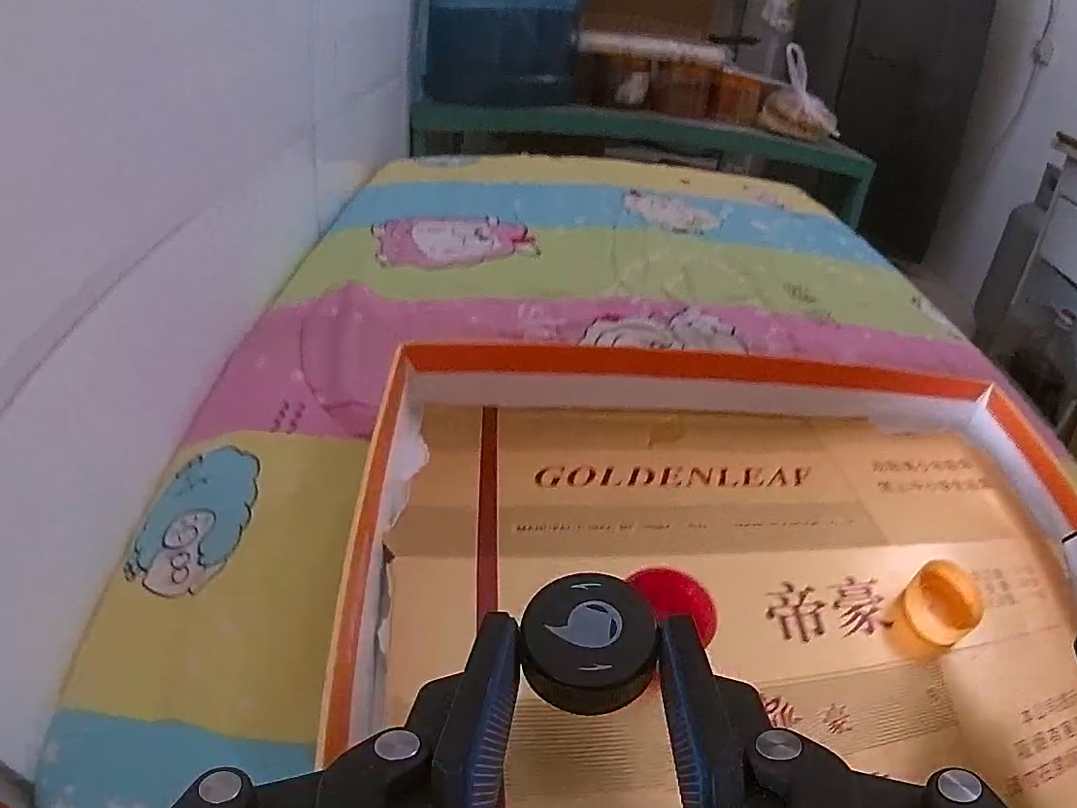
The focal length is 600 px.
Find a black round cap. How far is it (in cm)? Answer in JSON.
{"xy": [591, 635], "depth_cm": 11.9}
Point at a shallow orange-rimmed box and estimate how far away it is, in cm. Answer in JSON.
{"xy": [499, 377], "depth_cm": 24.2}
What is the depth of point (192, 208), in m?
0.22
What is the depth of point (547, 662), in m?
0.11
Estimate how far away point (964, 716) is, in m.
0.16
